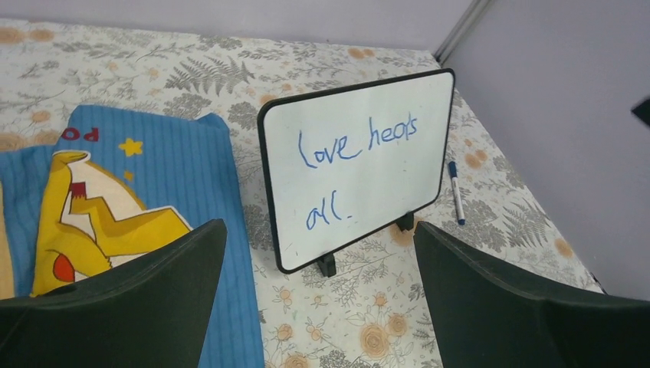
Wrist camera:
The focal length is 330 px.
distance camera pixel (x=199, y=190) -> 43.0 centimetres
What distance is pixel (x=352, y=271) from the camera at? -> 45.7 centimetres
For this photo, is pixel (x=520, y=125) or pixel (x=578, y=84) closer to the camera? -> pixel (x=578, y=84)
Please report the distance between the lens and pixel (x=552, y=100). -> 70.1 centimetres
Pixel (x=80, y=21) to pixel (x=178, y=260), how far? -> 62.8 centimetres
